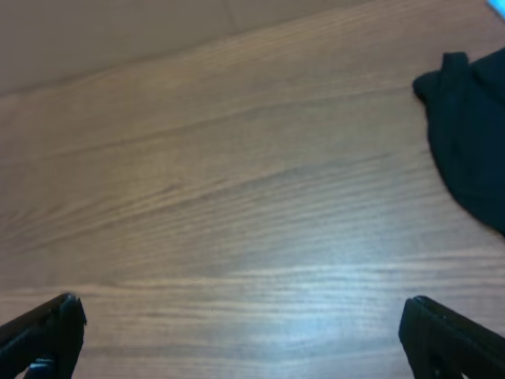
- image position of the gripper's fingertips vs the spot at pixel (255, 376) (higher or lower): higher
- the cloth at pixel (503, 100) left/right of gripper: right
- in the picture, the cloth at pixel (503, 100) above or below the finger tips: above
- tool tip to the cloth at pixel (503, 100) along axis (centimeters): 30
